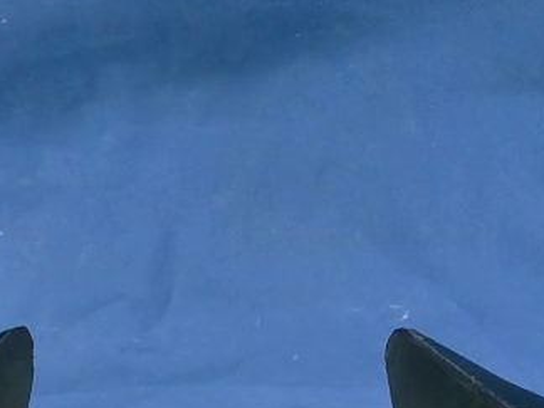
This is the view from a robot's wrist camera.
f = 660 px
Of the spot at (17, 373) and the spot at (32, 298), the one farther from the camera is the spot at (32, 298).
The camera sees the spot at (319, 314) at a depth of 250mm.
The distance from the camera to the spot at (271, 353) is 259mm.
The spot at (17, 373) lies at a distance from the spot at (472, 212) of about 156mm.
